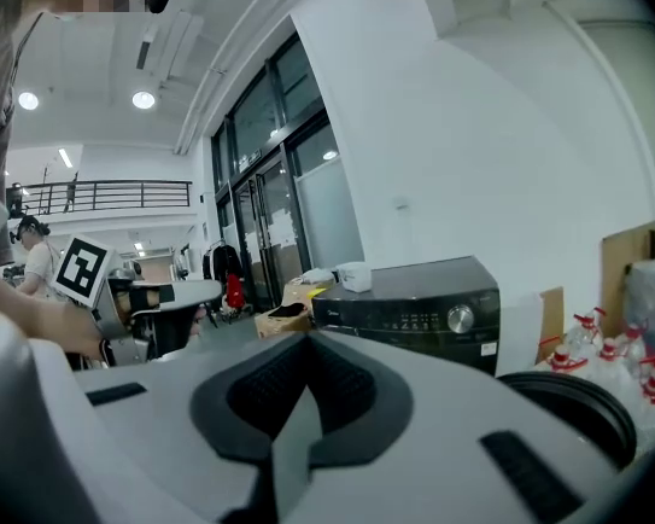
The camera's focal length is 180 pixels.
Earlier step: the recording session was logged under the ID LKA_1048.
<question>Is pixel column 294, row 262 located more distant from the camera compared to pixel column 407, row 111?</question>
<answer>yes</answer>
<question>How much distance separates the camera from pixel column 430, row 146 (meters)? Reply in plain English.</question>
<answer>Around 1.012 metres.</answer>
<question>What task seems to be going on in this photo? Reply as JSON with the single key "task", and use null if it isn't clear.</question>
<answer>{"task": null}</answer>
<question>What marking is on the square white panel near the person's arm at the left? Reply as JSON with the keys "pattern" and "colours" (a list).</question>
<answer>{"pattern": "blocky square marker, like a fiducial tag", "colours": ["black", "white"]}</answer>
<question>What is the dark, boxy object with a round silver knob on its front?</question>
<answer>Looks like a washing machine or dryer</answer>
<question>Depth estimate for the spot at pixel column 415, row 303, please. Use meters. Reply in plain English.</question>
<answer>I'd estimate 0.461 metres.</answer>
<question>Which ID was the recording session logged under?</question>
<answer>LKA_1048</answer>
